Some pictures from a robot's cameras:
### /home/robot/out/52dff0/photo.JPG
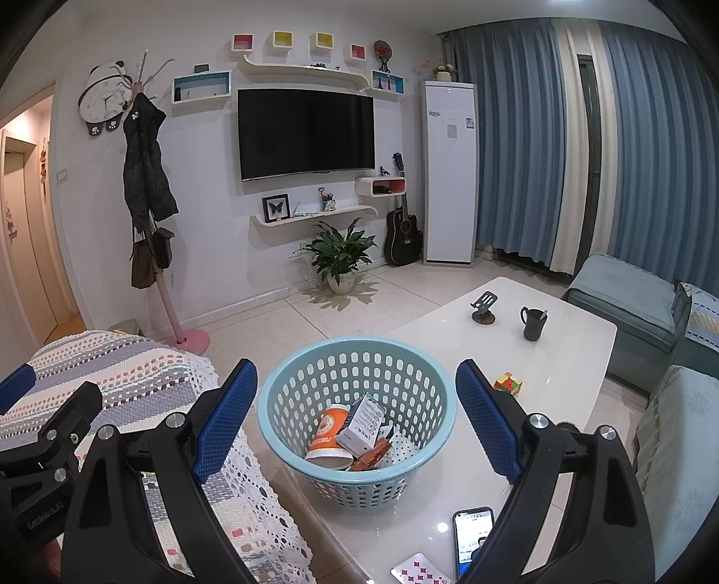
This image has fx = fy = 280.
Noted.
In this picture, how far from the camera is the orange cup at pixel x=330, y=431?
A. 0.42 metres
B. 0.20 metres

A.

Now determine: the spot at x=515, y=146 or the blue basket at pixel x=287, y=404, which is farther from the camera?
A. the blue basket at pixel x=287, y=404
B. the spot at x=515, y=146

B.

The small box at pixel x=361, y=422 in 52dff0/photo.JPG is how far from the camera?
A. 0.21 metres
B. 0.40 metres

B.

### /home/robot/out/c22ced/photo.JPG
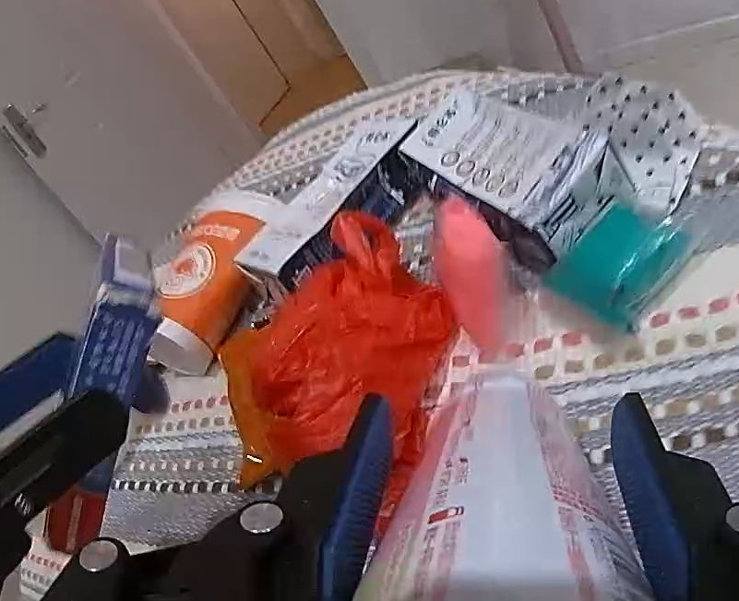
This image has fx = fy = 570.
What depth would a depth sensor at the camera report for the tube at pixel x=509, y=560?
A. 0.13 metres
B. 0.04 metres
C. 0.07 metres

C.

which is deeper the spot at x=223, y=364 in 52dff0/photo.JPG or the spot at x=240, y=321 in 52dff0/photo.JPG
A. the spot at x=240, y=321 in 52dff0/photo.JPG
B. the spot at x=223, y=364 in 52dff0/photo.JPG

A.

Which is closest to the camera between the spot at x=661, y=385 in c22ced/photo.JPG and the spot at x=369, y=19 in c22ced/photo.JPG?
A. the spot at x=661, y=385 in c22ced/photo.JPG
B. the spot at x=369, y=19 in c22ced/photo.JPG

A.

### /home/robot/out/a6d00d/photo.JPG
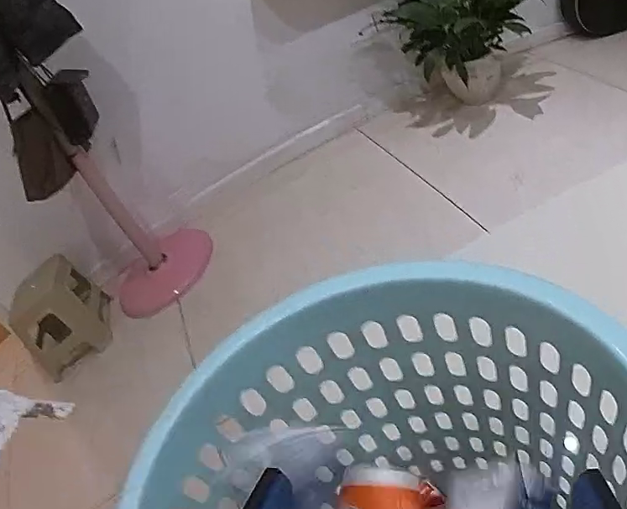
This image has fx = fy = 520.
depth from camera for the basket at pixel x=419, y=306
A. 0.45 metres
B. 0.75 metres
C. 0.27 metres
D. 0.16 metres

C.

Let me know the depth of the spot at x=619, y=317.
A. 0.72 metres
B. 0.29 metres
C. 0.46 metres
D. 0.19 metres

C.

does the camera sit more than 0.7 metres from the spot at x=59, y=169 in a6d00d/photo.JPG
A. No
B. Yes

B.

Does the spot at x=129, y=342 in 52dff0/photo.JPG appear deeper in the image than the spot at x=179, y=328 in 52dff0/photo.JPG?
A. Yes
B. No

B.

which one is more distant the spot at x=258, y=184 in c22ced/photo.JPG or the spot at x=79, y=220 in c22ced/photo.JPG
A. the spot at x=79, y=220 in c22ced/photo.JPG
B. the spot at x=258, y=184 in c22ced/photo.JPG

A.

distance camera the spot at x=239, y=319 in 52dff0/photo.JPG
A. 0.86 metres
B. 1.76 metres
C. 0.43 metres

B.

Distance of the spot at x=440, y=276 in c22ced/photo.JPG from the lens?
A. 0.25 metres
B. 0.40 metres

A.

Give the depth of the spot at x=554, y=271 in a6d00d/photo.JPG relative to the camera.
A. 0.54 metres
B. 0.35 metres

A.

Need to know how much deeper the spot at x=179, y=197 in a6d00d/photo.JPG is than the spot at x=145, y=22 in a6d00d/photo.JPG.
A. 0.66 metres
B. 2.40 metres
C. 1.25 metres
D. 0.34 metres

D.

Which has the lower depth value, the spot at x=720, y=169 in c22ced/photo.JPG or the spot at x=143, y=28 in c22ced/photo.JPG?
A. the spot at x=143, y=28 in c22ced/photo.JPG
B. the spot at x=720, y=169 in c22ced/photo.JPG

B.

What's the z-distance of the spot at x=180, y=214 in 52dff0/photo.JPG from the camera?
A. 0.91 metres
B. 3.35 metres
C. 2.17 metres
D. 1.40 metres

D.

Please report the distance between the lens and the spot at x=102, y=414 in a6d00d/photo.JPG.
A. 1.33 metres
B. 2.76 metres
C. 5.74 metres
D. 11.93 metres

A.

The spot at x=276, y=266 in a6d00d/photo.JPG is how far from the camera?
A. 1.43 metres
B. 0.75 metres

A.

